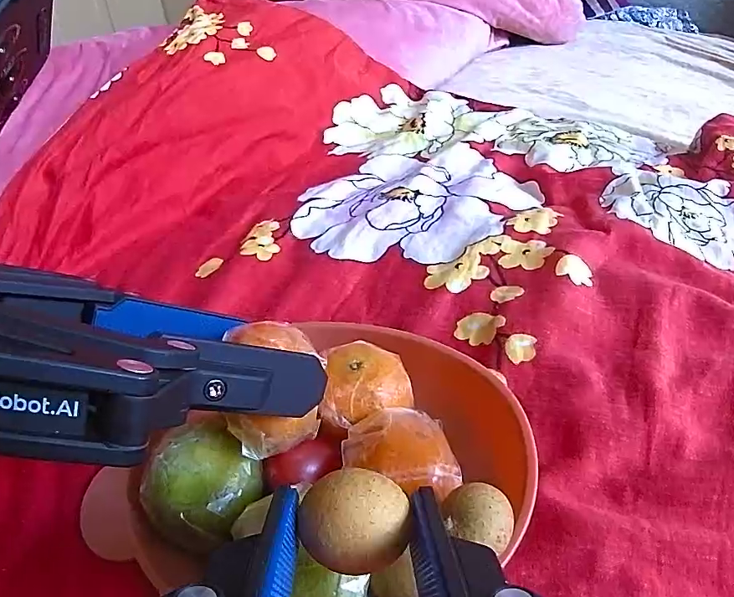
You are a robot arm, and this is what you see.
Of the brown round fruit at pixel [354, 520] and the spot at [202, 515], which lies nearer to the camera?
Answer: The brown round fruit at pixel [354, 520].
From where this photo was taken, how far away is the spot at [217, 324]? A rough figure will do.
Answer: ~18 cm.
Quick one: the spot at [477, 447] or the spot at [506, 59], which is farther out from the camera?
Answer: The spot at [506, 59].
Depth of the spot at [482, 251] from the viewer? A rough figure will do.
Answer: ~26 cm.
